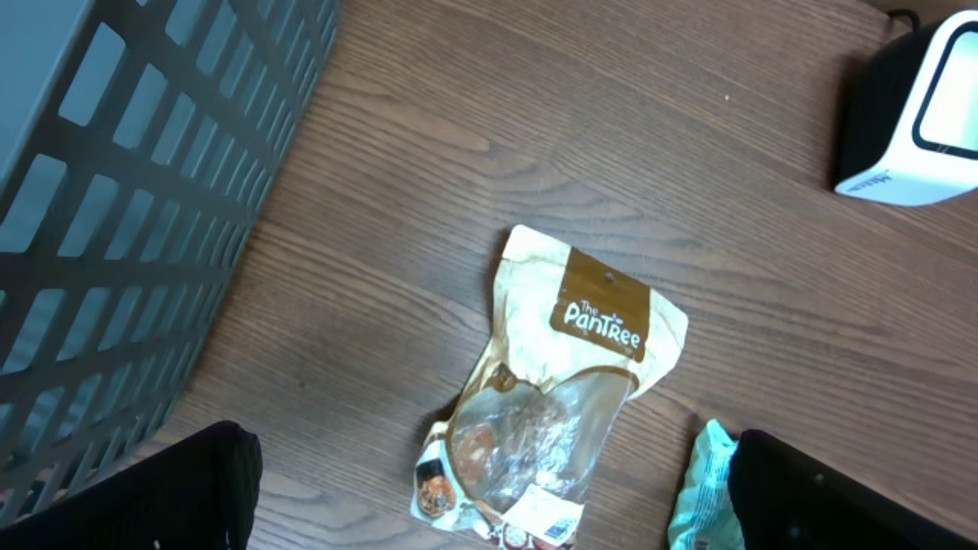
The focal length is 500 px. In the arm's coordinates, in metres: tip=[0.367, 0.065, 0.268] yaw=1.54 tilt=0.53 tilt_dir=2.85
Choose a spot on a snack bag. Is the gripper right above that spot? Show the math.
Snack bag: at (589, 330)
Going straight down, the gripper lands at: (432, 341)
Offset right in the image ≈ 0.102 m
Offset up in the image ≈ 0.011 m
Image right, in the arm's axes = (cos(yaw), sin(yaw)) = (cos(1.54), sin(1.54)) = (0.031, 1.000)
Image up, in the arm's axes = (-sin(yaw), cos(yaw)) = (-1.000, 0.031)
Move = offset right × image right + offset up × image up = 0.102 × (0.031, 1.000) + 0.011 × (-1.000, 0.031) = (-0.008, 0.102) m
Target = tip + move = (0.367, 0.065) + (-0.008, 0.102) = (0.359, 0.167) m
Distance to move = √((-0.008)² + 0.102²) = 0.102 m
Lined up (within 0.02 m)? 0.102 ≥ 0.02, so no
